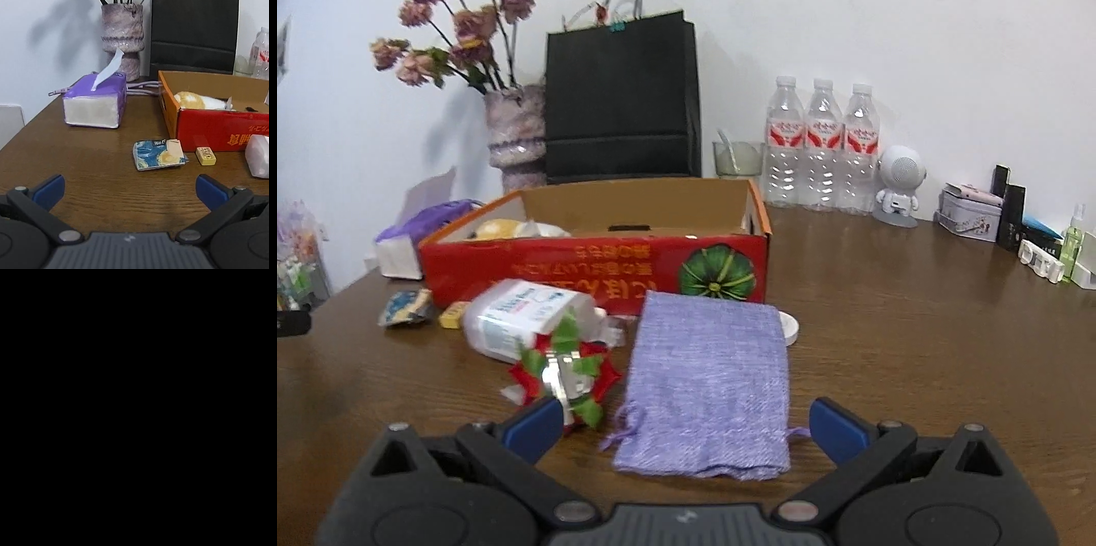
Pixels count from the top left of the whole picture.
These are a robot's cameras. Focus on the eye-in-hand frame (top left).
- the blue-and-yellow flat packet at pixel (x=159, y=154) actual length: 2.7 inches.
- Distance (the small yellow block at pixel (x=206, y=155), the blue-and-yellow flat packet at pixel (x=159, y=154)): 2.8 inches.
